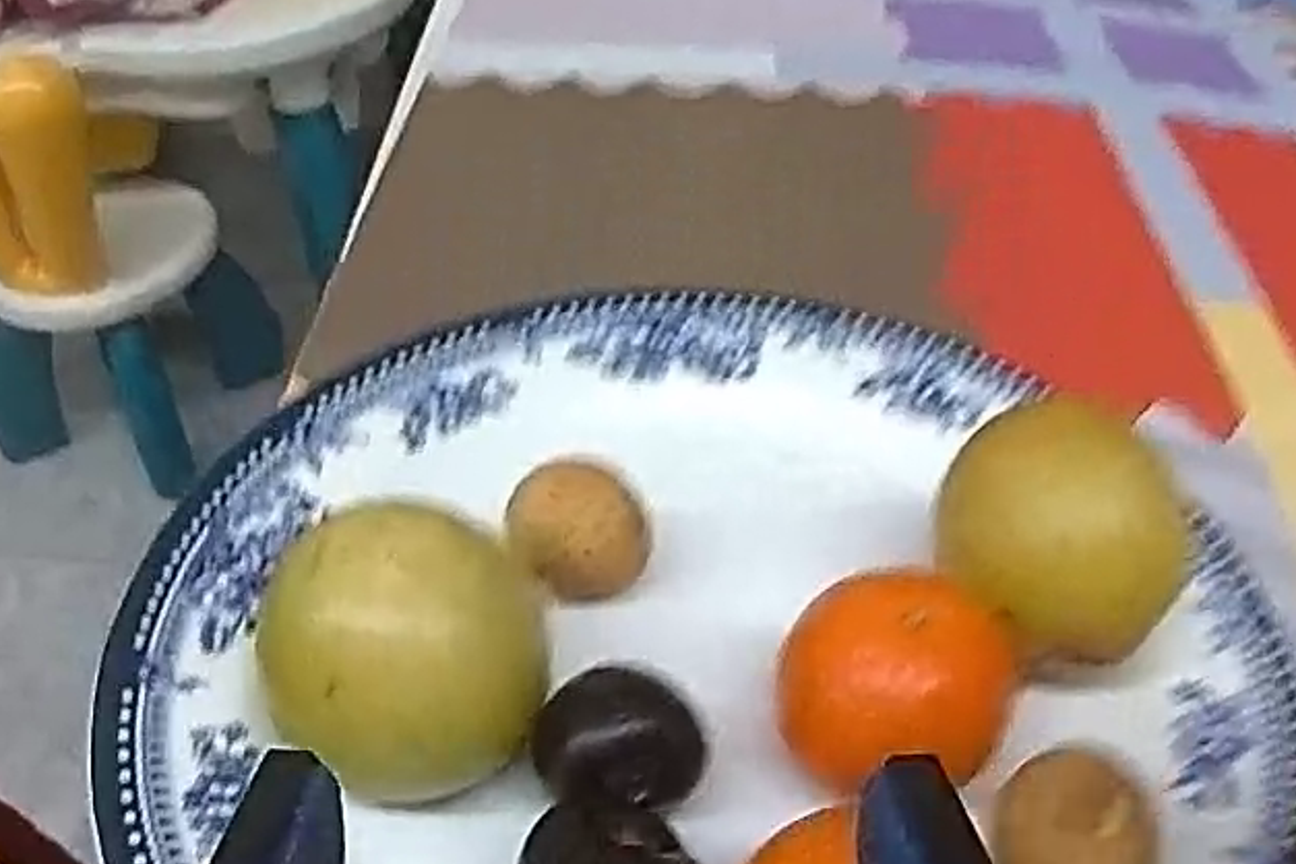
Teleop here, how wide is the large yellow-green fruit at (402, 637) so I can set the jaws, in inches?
~1.8 inches
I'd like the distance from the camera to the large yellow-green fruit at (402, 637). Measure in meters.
~0.189 meters
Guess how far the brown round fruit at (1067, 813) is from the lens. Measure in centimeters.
~18.0 centimeters
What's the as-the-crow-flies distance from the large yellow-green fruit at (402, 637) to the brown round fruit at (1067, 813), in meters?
~0.105 meters
